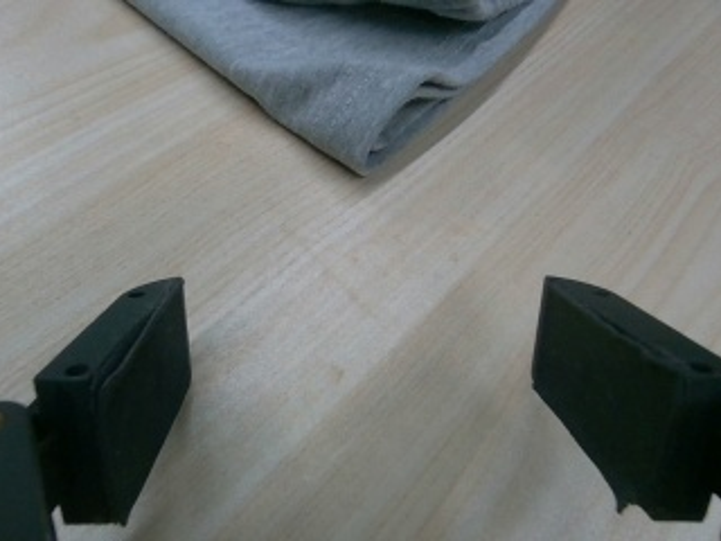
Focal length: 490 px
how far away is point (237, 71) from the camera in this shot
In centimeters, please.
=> 14.9
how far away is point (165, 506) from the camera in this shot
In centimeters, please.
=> 9.3
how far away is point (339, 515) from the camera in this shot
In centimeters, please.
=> 9.9
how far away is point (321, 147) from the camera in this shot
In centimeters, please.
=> 14.3
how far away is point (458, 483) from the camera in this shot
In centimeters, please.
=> 10.7
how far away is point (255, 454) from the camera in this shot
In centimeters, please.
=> 10.1
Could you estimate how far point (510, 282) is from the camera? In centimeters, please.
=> 13.5
